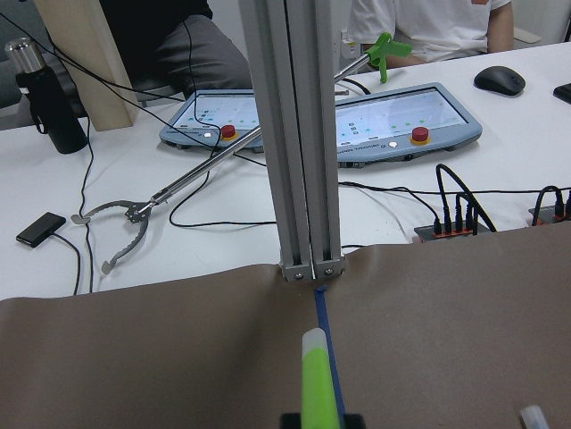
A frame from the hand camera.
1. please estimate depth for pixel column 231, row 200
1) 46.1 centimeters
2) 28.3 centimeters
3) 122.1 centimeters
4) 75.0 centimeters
4
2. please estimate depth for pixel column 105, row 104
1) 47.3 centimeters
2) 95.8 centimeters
2
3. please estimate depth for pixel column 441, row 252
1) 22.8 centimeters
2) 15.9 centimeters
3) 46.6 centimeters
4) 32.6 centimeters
3
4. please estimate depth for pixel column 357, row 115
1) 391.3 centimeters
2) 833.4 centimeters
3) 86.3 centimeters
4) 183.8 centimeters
3
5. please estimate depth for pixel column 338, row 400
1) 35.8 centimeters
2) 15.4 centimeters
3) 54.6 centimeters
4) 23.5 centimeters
1
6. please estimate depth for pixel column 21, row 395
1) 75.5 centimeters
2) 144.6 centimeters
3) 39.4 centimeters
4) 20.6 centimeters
3
